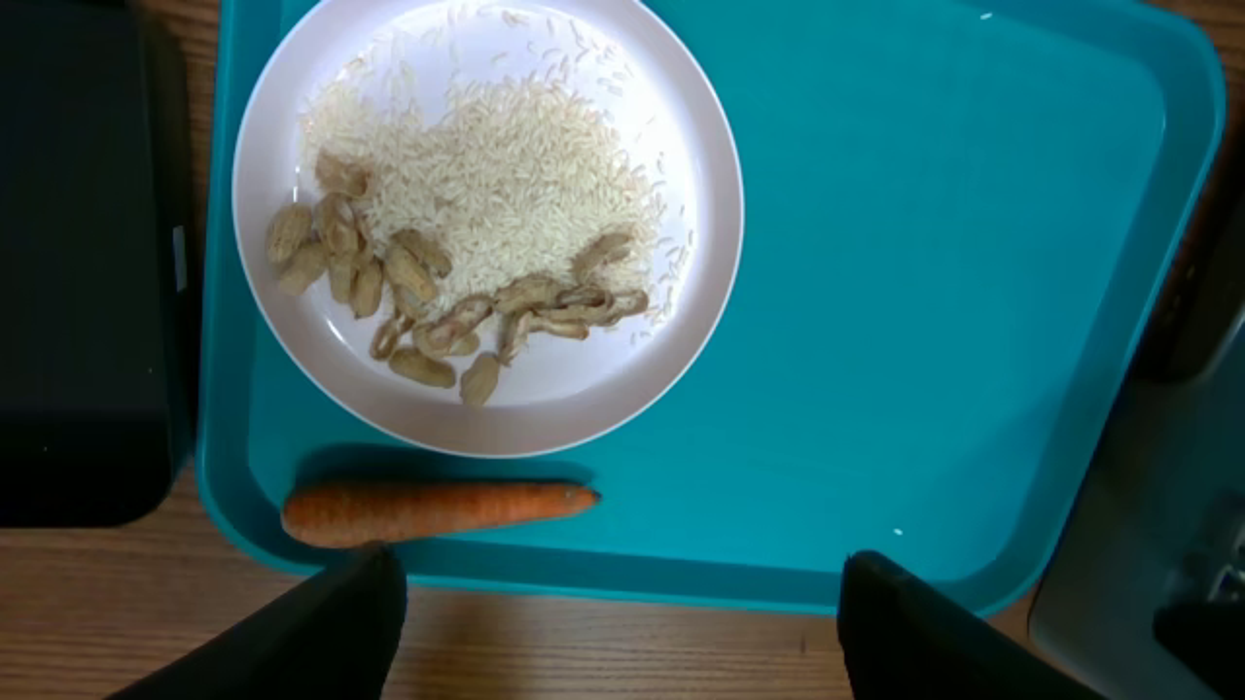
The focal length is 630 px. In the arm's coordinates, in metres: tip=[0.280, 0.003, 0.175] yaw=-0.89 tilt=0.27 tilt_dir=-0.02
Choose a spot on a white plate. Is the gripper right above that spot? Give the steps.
White plate: pixel (576, 387)
Going straight down, the gripper lands at: (548, 332)
Error right in the picture ≈ 0.012 m
Error up in the picture ≈ -0.026 m
Picture right, in the arm's axes = (cos(yaw), sin(yaw)) = (cos(-0.89), sin(-0.89)) = (0.629, -0.777)
Picture up, in the arm's axes = (-sin(yaw), cos(yaw)) = (0.777, 0.629)
Move = error right · picture right + error up · picture up = 0.012 · (0.629, -0.777) + (-0.026) · (0.777, 0.629) = (-0.013, -0.026) m
New position = tip + move = (0.280, 0.003) + (-0.013, -0.026) = (0.267, -0.023) m
Length of the move = √((-0.013)² + (-0.026)²) = 0.029 m
Lined up (within 0.02 m)? 0.029 ≥ 0.02, so no
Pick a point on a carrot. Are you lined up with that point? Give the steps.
Carrot: pixel (339, 514)
Going straight down, the gripper lands at: (548, 332)
Error right in the picture ≈ -0.085 m
Error up in the picture ≈ -0.070 m
Picture right, in the arm's axes = (cos(yaw), sin(yaw)) = (cos(-0.89), sin(-0.89)) = (0.629, -0.777)
Picture up, in the arm's axes = (-sin(yaw), cos(yaw)) = (0.777, 0.629)
Move = error right · picture right + error up · picture up = -0.085 · (0.629, -0.777) + (-0.070) · (0.777, 0.629) = (-0.108, 0.022) m
New position = tip + move = (0.280, 0.003) + (-0.108, 0.022) = (0.172, 0.025) m
Length of the move = √((-0.108)² + 0.022²) = 0.110 m
Lined up (within 0.02 m)? 0.110 ≥ 0.02, so no
